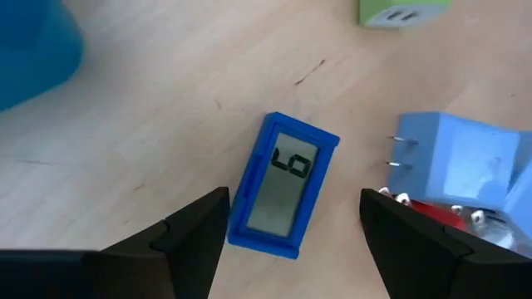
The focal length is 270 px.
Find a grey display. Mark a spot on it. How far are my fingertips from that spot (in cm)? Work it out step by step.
Where the fingertips would meet: pixel (293, 199), depth ≈ 11.0 cm
Grey display: pixel (283, 183), depth ≈ 12.9 cm
Ahead = object depth − fingertip depth = 12.9 − 11.0 = 1.9 cm
Right of the fingertips ≈ -0.3 cm
Down from the fingertips ≈ -0.4 cm
Straight-line distance = √(ahead² + right² + down²) = √(1.9² + (-0.3)² + (-0.4)²) = 2.0 cm
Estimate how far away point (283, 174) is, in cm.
12.8
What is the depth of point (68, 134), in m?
0.110
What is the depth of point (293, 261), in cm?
14.5
